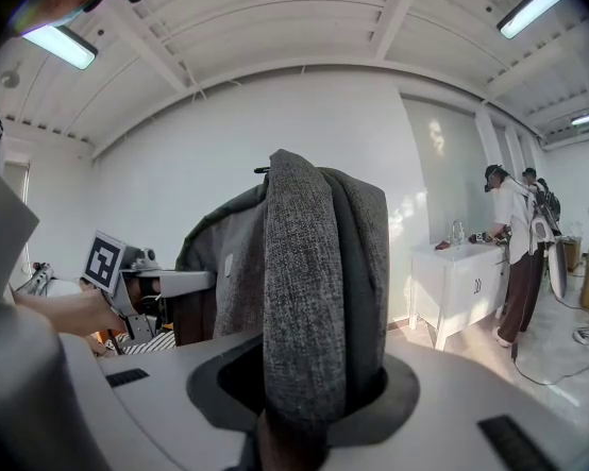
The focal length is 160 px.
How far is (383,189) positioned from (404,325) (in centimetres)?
136.4

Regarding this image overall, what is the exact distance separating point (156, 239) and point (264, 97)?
1.776 m

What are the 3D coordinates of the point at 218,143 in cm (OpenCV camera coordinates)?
(-71.3, -86.7, 133.7)

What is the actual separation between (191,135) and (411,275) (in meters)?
2.538

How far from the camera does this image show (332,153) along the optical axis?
4.173ft

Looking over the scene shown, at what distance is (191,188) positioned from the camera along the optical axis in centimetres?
136.5

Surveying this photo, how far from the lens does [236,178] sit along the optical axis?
4.372ft

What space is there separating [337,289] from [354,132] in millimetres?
1602

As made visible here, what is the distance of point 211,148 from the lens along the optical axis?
4.406 ft

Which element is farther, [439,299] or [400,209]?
[400,209]

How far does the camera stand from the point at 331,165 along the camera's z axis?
50.22 inches

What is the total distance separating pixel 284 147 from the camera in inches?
51.08

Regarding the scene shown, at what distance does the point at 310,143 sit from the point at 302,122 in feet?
0.725

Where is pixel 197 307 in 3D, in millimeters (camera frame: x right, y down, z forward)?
(-122, 88, 172)

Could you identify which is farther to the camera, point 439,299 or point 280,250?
point 439,299

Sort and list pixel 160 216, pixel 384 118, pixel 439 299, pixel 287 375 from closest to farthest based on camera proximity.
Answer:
pixel 287 375
pixel 439 299
pixel 384 118
pixel 160 216

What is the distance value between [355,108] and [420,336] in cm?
223.1

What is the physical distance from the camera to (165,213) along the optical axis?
1.393 meters

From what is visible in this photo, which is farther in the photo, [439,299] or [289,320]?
[439,299]

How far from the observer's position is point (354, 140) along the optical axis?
1.254 metres

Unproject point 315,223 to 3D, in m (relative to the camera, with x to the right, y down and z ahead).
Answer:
(0.010, -0.005, 0.074)

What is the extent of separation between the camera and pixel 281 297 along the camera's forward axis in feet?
0.212

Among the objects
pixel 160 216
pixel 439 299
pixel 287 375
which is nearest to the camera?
pixel 287 375
